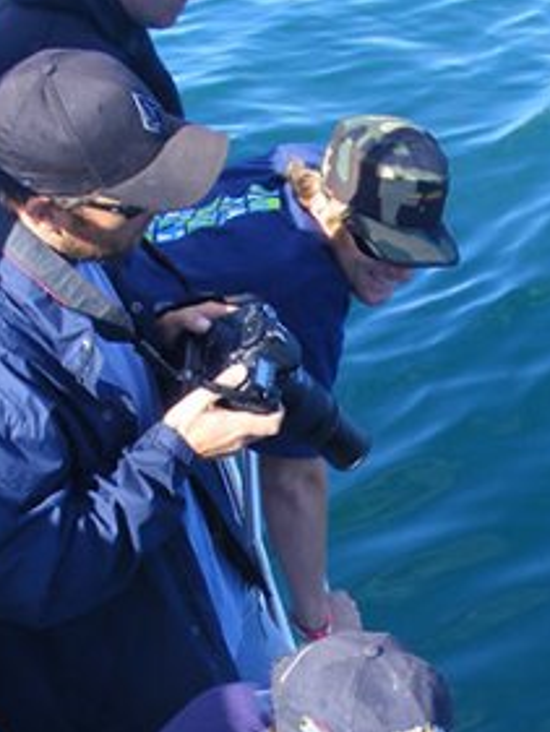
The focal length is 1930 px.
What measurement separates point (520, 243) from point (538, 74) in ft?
5.45

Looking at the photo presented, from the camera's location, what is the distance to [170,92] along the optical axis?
449 centimetres

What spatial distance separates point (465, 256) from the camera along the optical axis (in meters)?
7.80

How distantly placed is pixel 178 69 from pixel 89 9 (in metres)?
5.65

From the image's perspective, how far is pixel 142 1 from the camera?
4.30m

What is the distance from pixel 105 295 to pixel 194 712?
738 mm

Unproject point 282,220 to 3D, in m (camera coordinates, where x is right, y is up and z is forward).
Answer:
(0.02, 0.27, 3.69)

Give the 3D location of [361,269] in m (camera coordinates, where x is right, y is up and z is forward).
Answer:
(0.16, 0.18, 3.62)

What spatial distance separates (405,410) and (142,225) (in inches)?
153

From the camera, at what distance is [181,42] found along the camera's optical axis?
1008 cm

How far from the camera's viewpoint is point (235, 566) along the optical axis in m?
3.65

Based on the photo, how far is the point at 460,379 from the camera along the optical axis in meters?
7.06

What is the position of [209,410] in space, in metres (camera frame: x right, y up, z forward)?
(-0.10, -0.07, 3.07)

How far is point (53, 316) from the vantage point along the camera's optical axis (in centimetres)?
298

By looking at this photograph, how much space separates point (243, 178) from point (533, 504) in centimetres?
281

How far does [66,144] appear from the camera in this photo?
300 centimetres

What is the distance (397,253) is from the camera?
11.6ft

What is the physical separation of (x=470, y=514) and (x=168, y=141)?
341 cm
